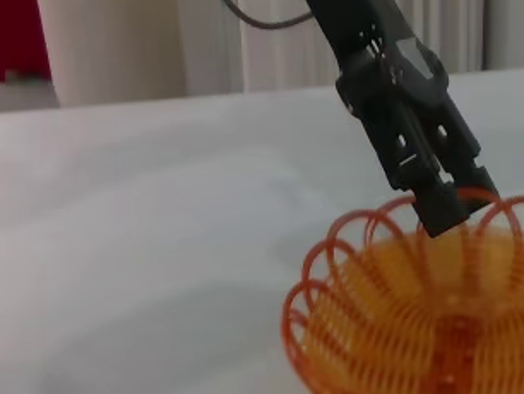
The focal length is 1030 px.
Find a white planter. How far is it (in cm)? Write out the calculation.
Pixel: (110, 17)
Edges: (43, 31), (176, 17)
Apparent size = sqrt((176 - 43)**2 + (31 - 17)**2) = 134 px
Physical size ~ 24.4 cm
Depth = focal length * physical size / apparent size = 1030 * 24.4 / 134 = 187.6 cm
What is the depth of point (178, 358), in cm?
43.7
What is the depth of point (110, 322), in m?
0.463
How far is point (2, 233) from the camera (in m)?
0.545
